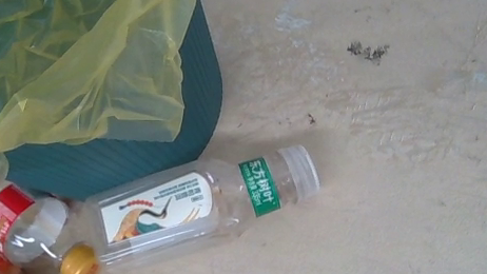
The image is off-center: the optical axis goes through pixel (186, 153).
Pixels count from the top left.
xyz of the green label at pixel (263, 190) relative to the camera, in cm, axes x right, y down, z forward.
(5.3, 2.5, 28.6)
